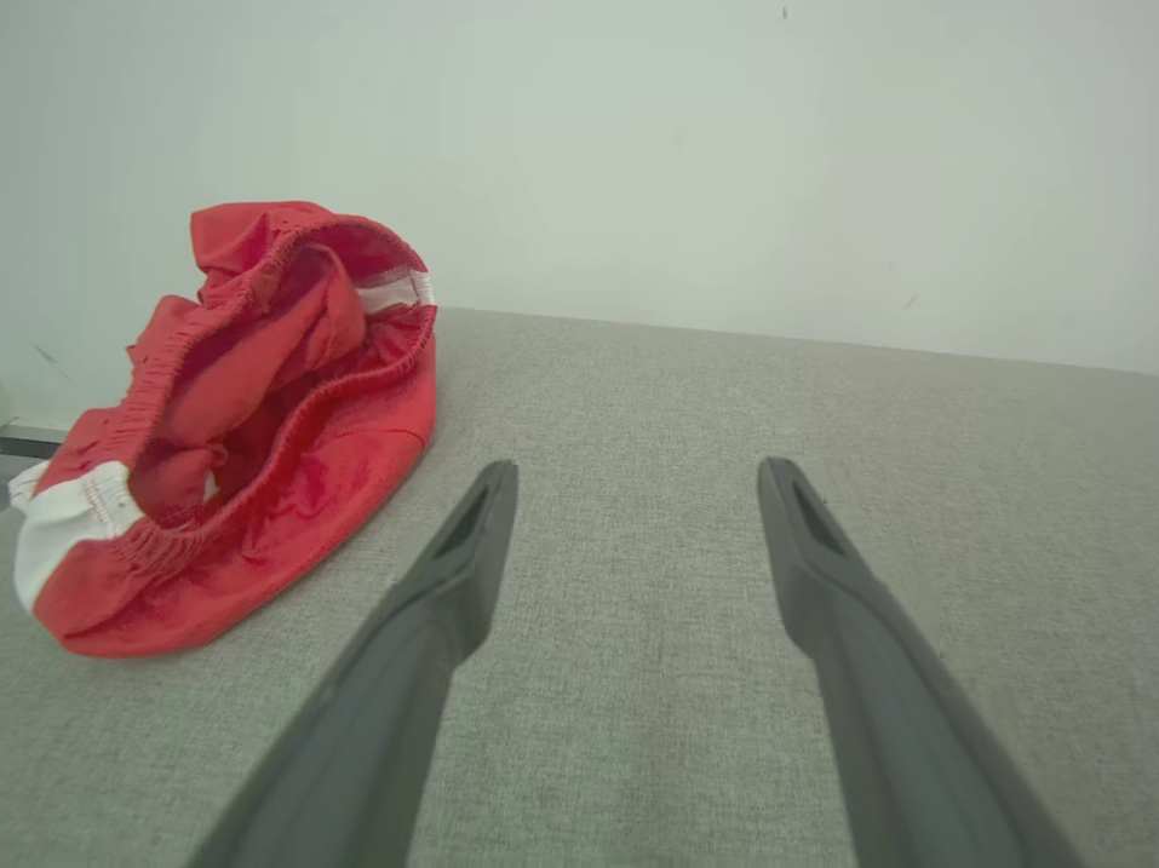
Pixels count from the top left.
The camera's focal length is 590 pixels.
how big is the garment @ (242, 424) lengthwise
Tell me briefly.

Looks like 20.4 centimeters.

